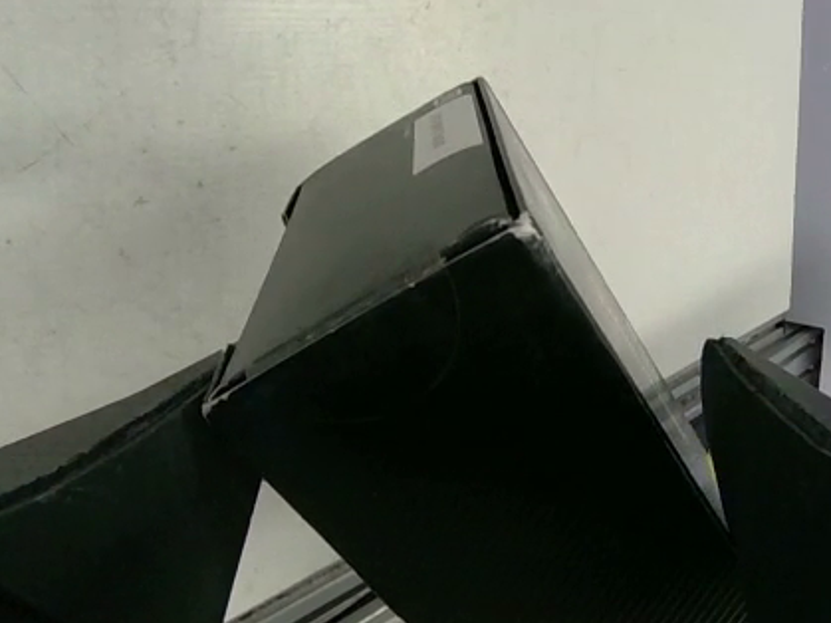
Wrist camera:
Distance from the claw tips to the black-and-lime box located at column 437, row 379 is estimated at 4 cm.
